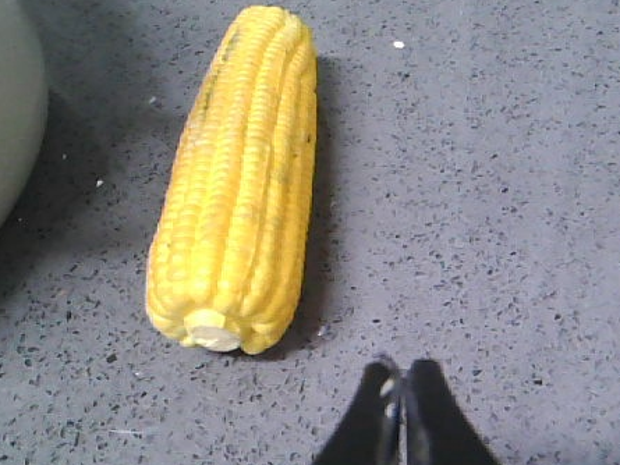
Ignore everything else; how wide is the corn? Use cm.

4.8

